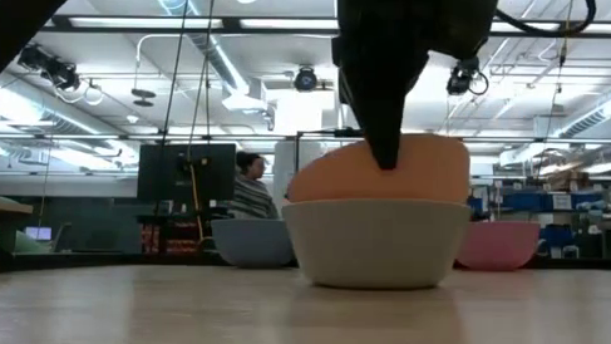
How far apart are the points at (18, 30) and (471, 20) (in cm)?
39.2
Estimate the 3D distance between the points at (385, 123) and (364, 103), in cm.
2.0
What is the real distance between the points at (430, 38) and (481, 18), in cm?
4.3
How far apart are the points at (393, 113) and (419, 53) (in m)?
0.04
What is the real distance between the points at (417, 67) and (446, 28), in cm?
4.6
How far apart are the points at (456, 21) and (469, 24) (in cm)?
1.0
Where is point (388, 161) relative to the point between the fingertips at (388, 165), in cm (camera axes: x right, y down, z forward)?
-0.1, -0.2, -0.6
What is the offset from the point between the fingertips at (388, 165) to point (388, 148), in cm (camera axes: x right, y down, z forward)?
-0.1, -1.1, -0.8
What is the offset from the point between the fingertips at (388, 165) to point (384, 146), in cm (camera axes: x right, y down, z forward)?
-0.3, -1.3, -0.8
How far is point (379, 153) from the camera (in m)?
0.29
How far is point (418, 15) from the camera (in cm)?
27.8
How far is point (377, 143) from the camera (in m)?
0.29
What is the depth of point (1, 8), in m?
0.35
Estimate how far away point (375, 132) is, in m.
0.29
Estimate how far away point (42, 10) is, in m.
0.37
